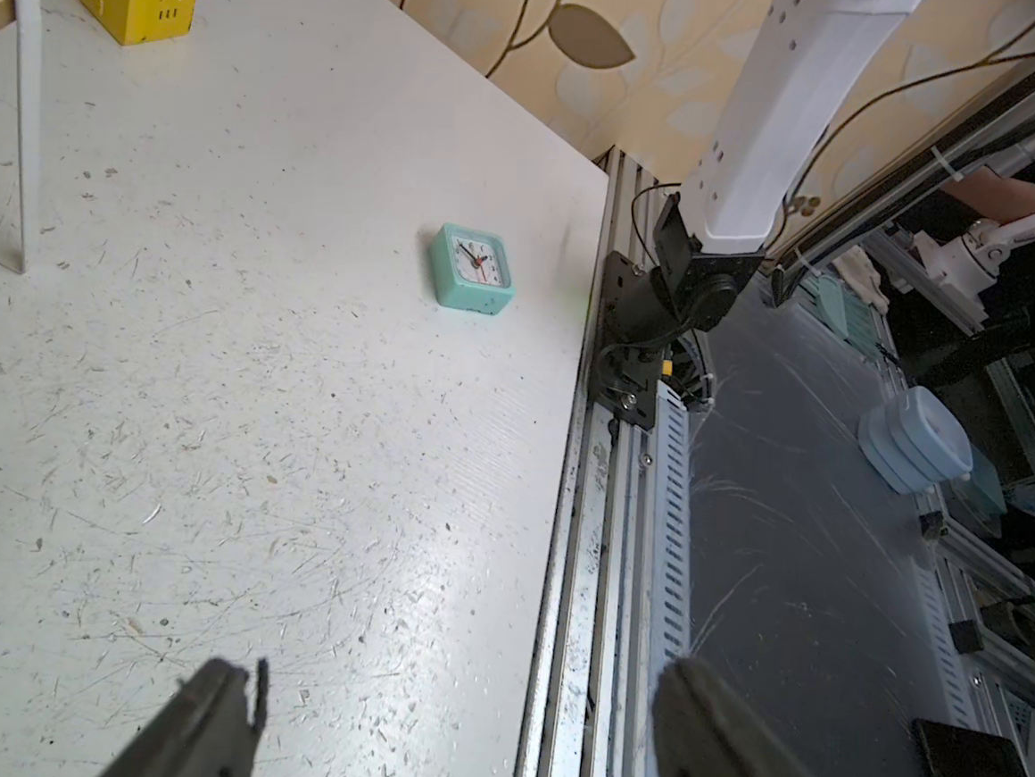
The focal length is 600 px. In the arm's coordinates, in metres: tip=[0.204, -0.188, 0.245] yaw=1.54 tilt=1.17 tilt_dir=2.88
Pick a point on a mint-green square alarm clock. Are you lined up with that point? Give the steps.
Mint-green square alarm clock: at (468, 256)
Spot straight below the gripper: (202, 775)
Gap right in the image ≈ 0.122 m
Gap up in the image ≈ 0.328 m
Image right, in the arm's axes = (cos(yaw), sin(yaw)) = (cos(1.54), sin(1.54)) = (0.031, 1.000)
Image up, in the arm's axes = (-sin(yaw), cos(yaw)) = (-1.000, 0.031)
Move = gap right × image right + gap up × image up = 0.122 × (0.031, 1.000) + 0.328 × (-1.000, 0.031) = (-0.324, 0.132) m
Goal = tip + move = (0.204, -0.188) + (-0.324, 0.132) = (-0.120, -0.056) m
Length of the move = √((-0.324)² + 0.132²) = 0.350 m
Lined up (within 0.02 m)? 0.350 ≥ 0.02, so no
